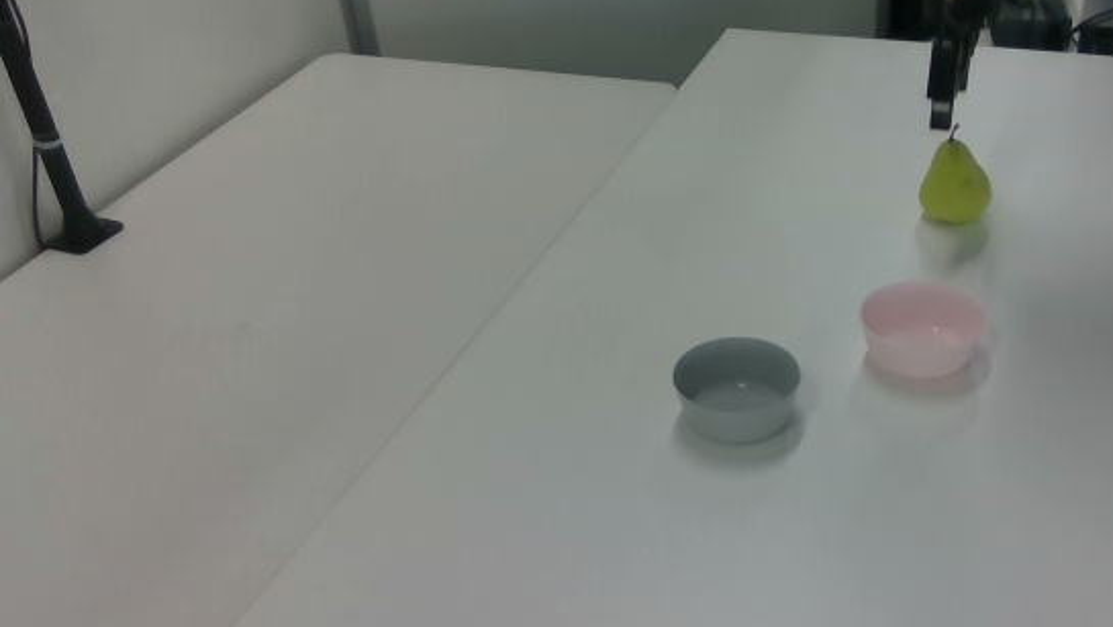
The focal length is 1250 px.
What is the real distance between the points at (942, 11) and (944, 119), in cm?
10.9
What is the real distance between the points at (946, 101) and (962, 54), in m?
0.055
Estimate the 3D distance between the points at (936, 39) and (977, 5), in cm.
6.0
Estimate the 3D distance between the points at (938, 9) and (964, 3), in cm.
2.7
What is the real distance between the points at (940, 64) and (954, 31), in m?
0.038
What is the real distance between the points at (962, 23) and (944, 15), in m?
0.020
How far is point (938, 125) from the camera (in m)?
1.286
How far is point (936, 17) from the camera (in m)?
1.238
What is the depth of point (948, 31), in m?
1.238
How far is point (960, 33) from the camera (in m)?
1.238
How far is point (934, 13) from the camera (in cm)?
123.7
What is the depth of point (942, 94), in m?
1.246
